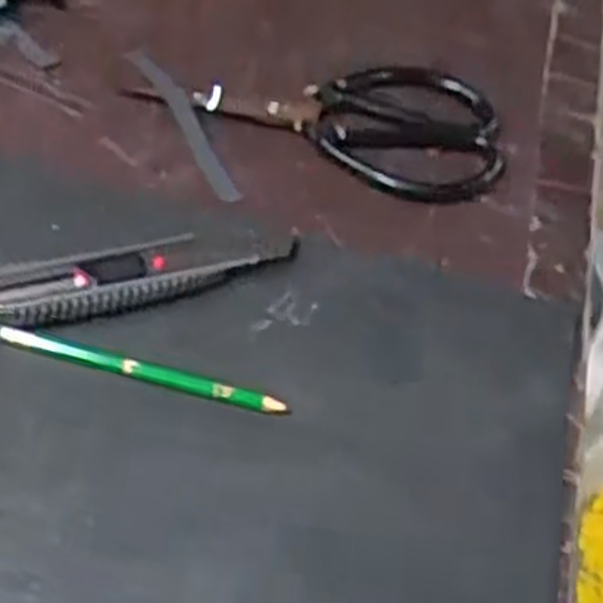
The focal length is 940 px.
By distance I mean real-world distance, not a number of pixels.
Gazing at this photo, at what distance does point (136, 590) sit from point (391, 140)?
1.045ft

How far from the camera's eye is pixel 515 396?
1.530 feet

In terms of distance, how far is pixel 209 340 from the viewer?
0.45 metres

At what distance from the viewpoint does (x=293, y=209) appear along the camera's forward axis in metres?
0.52

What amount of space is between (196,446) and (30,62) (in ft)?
0.95

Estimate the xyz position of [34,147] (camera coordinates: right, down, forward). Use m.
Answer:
(-0.153, -0.088, 0.533)

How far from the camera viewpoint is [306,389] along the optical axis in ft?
1.45

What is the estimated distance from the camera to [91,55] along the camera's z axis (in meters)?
0.58

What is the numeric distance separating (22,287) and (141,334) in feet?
0.20

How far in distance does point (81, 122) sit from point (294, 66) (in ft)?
0.53

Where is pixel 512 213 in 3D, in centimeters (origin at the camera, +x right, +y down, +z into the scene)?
(11.4, -4.6, 54.3)

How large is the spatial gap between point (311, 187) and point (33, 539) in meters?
0.26

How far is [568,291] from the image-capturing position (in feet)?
1.67

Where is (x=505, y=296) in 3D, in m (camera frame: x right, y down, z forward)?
(0.103, -0.001, 0.502)

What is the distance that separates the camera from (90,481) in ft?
1.26

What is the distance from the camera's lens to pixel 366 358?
465mm

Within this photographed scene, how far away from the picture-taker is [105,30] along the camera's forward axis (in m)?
0.62

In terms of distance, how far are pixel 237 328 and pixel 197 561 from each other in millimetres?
123
